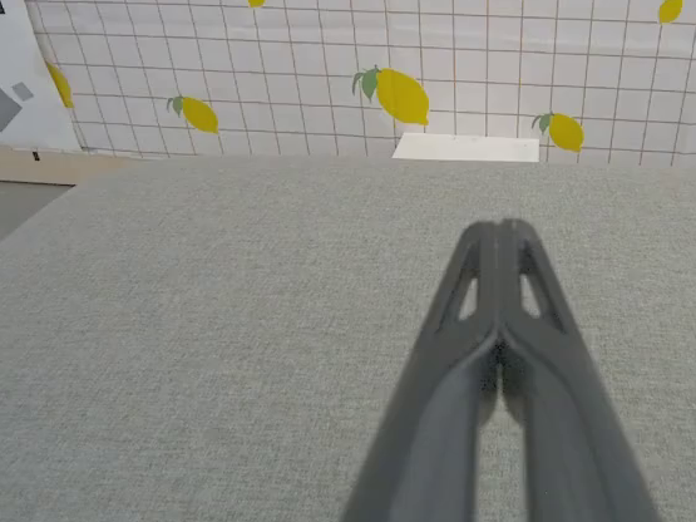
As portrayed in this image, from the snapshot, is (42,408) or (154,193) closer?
(42,408)

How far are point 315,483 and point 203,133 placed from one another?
0.926m

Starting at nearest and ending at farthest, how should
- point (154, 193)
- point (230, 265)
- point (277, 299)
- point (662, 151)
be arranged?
point (277, 299) → point (230, 265) → point (154, 193) → point (662, 151)

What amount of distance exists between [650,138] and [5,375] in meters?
0.859

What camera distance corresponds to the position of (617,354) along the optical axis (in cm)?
26.1

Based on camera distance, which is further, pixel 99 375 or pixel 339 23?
pixel 339 23

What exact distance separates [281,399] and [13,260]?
0.770 ft

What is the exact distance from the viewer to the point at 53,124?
3.801ft

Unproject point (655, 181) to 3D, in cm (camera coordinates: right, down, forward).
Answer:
(20.9, -5.4, 38.7)

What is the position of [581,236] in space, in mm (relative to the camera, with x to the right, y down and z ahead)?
(134, -14, 336)

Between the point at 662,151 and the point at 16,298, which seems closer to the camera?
the point at 16,298

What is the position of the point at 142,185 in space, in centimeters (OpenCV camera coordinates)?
(-14.6, -5.7, 47.8)

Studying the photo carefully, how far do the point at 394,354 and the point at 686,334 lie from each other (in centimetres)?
13.5

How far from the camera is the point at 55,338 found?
33.7 centimetres

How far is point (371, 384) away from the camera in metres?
0.273

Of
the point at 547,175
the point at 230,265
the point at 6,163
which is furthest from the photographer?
the point at 6,163

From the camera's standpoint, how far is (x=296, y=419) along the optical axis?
0.265 m

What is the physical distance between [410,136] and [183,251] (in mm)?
649

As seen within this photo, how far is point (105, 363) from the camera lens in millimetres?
314

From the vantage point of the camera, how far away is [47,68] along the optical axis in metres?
1.087

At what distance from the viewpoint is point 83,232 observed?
43.0cm

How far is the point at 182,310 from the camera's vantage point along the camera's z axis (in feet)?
1.104

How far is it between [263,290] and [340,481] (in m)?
0.127
